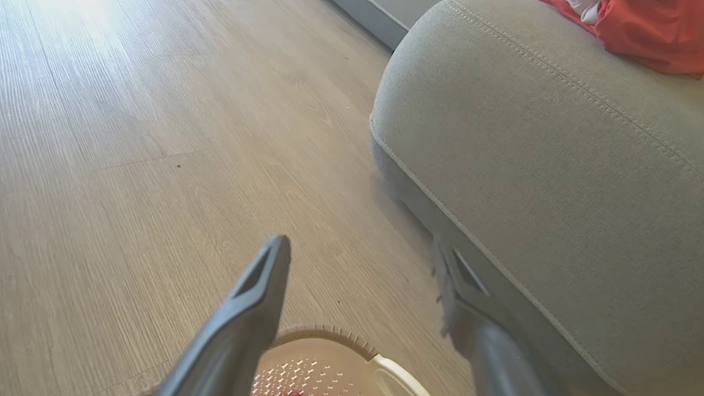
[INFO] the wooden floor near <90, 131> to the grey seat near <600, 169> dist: 71.1 centimetres.
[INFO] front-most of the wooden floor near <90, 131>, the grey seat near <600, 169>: The grey seat.
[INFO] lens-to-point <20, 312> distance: 38.6 centimetres.
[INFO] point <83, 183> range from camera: 51.5 centimetres.
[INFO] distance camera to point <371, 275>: 54.0 centimetres.
